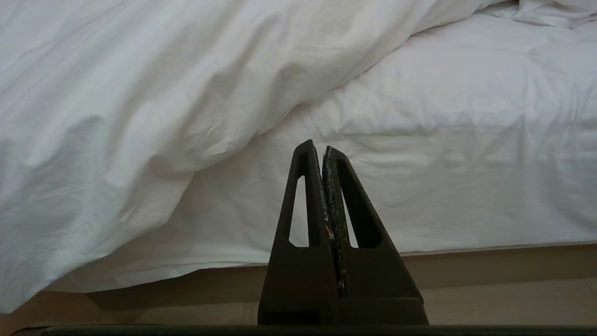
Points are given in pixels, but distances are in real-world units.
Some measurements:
Between the point at (565, 26) and the point at (562, 292), what's the distance?
around 0.616 metres
Is the point at (565, 26) farther from the camera than the point at (444, 61)?
yes
Compare the depth of the point at (528, 191) and the point at (199, 150). Which is farther?
the point at (528, 191)
I want to know how far the point at (491, 116) is from the camera.
around 0.363 metres
